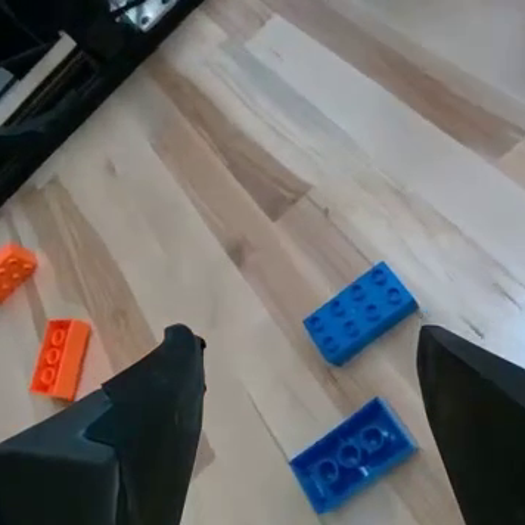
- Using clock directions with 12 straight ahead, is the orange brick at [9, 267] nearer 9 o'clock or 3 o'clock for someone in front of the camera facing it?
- 3 o'clock
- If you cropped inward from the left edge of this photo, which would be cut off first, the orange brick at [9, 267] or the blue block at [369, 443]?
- The orange brick
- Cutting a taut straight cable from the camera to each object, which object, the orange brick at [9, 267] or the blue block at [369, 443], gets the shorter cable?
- The blue block
